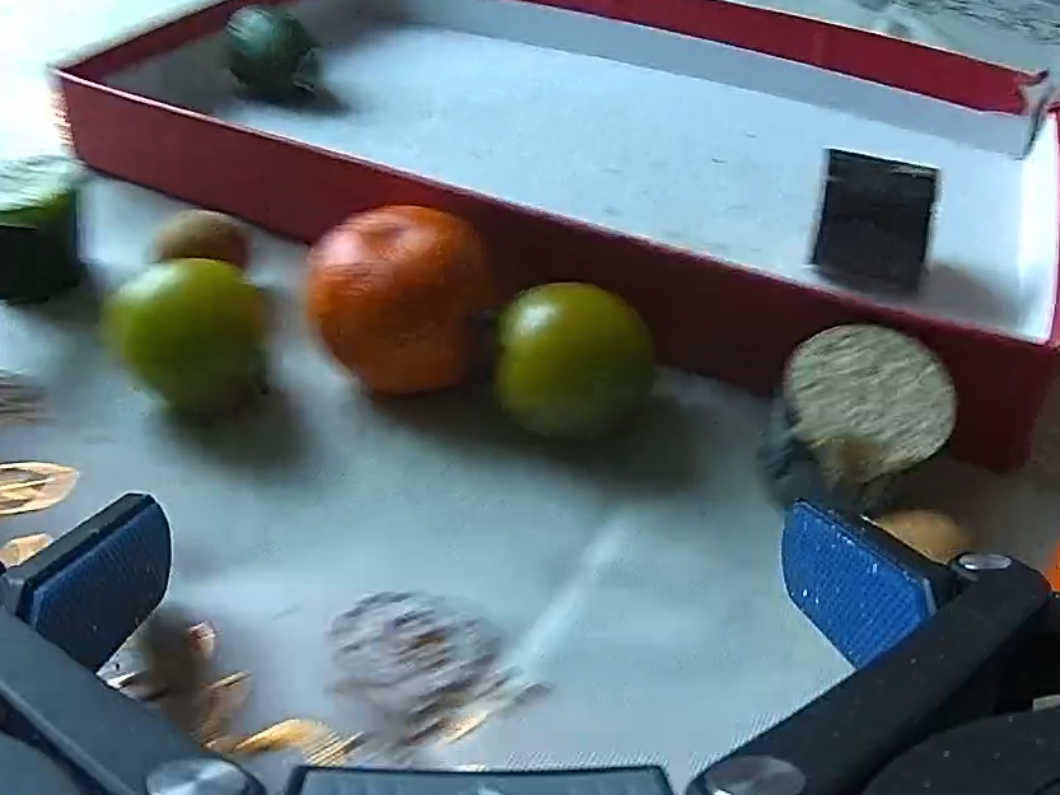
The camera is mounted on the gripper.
Query: Can you tell how far the green round fruit located at <574, 373> is from the camera (inches)? Round it. Digits only.
Result: 8
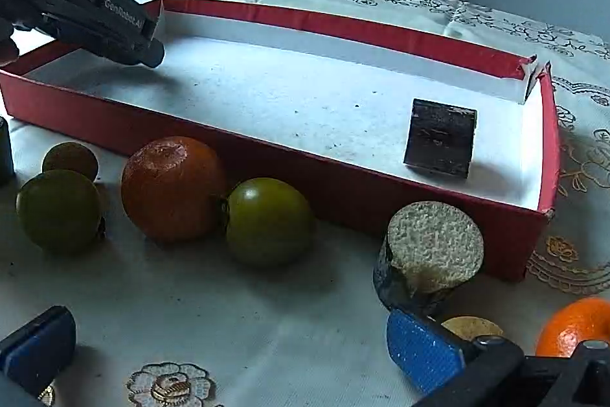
Query: Can you tell how far the green round fruit located at <270, 228> is from the camera (inches)? Round it. Digits only.
Result: 7
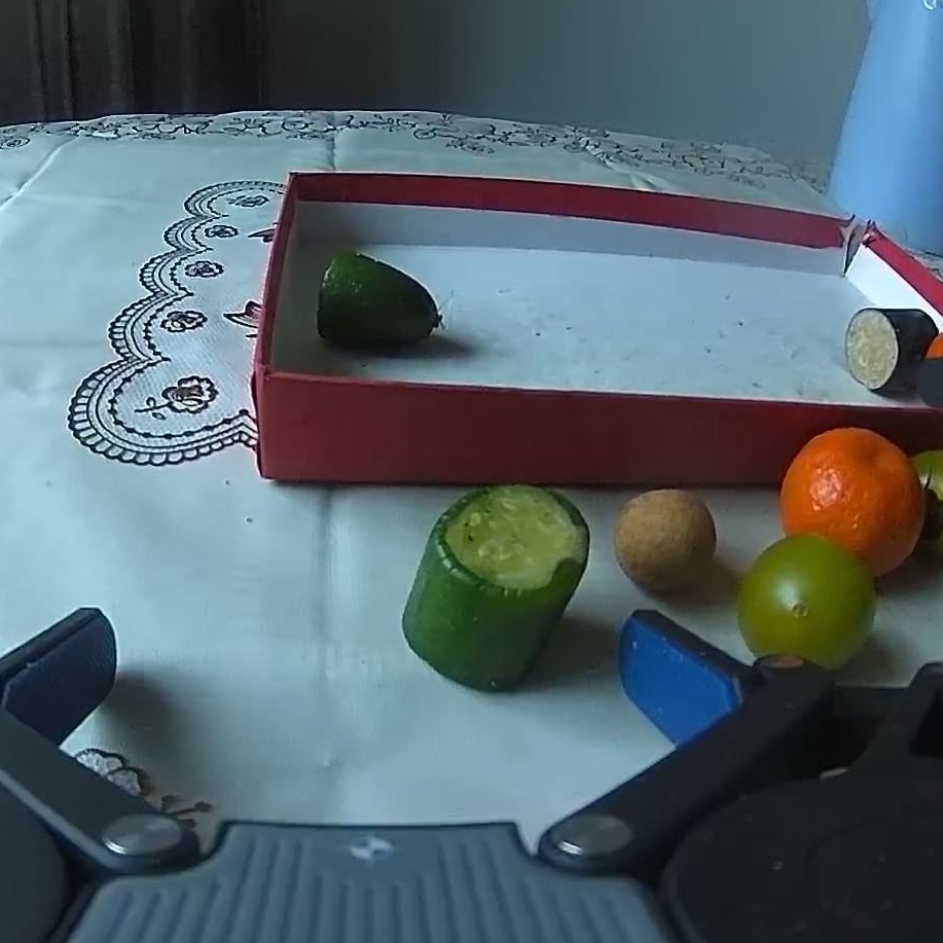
Query: Can you tell how far the green tomato located at <804, 595> is from the camera (inches)? Round it. Digits only.
Result: 6
